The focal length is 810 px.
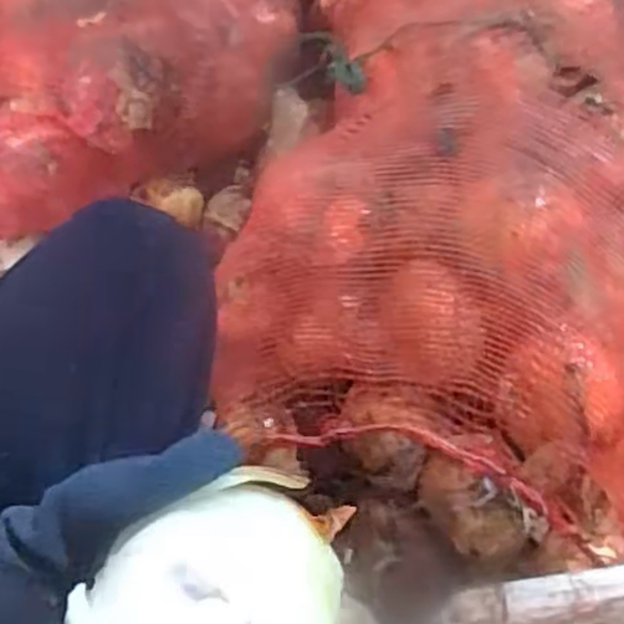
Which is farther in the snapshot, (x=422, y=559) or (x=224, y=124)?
(x=224, y=124)

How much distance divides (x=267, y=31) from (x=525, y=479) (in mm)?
514

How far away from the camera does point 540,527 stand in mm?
583

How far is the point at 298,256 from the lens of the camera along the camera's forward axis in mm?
641

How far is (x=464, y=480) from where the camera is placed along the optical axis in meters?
0.609

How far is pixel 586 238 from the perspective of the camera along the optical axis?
0.632 metres

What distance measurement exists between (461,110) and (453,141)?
2.8 centimetres

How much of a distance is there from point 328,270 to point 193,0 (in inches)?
14.01

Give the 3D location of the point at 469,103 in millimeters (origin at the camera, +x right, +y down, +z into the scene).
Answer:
(124, -165, 653)

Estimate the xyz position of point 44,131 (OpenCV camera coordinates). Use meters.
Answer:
(-0.233, -0.157, 0.696)

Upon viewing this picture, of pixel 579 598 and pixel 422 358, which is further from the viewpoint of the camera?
pixel 422 358

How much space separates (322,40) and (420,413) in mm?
368

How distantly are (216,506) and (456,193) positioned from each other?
462 millimetres

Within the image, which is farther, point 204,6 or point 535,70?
point 204,6

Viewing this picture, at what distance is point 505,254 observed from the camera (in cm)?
62.2

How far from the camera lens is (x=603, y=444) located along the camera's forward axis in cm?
58.0

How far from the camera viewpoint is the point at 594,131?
0.644 meters

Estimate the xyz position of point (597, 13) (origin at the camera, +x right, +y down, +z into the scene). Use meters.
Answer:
(0.243, -0.255, 0.708)

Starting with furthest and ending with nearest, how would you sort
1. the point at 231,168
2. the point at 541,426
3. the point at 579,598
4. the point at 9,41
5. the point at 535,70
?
the point at 231,168 → the point at 9,41 → the point at 535,70 → the point at 541,426 → the point at 579,598

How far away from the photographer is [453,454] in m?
0.614

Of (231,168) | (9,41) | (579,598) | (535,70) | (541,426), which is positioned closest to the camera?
(579,598)

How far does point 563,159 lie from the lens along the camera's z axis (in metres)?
0.640

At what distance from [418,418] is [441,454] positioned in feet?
0.105
